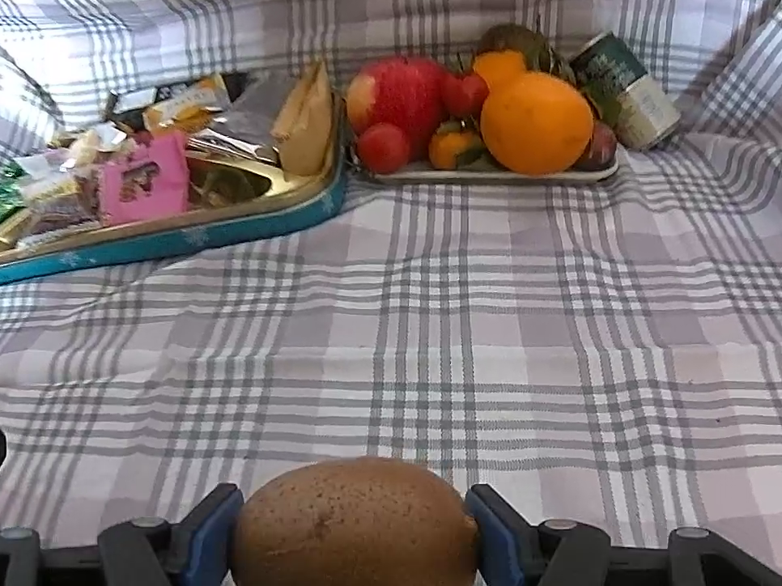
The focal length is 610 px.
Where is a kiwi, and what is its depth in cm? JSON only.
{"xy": [350, 557], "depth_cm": 10.5}
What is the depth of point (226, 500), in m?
0.12
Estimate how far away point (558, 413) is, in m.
0.26
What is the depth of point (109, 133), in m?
0.44
